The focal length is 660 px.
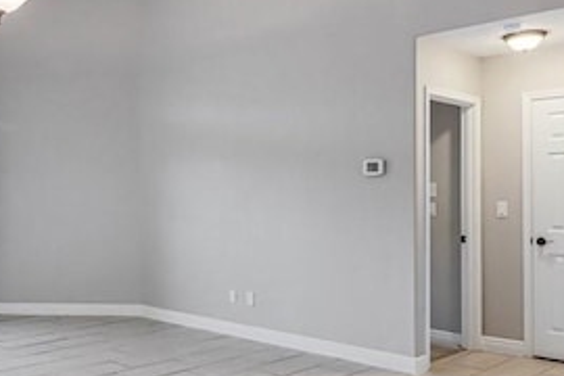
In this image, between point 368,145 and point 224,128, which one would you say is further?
point 224,128

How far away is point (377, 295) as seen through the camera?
209 inches

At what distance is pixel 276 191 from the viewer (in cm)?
597

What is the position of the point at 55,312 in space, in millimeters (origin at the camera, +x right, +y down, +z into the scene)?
(-2547, 1398, 7009)

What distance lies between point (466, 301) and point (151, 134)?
3.55 metres

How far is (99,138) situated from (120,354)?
2719 mm

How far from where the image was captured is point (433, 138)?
21.4ft

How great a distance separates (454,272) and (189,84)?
314 cm

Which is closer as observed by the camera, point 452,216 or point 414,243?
point 414,243

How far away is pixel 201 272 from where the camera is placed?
21.5 ft

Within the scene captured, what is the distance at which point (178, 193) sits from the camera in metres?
6.79

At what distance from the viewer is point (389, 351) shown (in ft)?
17.2

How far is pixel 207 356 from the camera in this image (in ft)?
17.8

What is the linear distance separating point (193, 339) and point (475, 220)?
274 centimetres

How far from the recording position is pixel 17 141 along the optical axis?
703 cm

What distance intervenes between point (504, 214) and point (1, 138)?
518 cm

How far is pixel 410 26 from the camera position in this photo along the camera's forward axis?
5.21 meters

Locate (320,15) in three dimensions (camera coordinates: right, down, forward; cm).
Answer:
(29, -144, 572)

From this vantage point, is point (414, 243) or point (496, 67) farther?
point (496, 67)

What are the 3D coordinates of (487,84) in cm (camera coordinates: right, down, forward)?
(174, -89, 618)

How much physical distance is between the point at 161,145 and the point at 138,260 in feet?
4.28
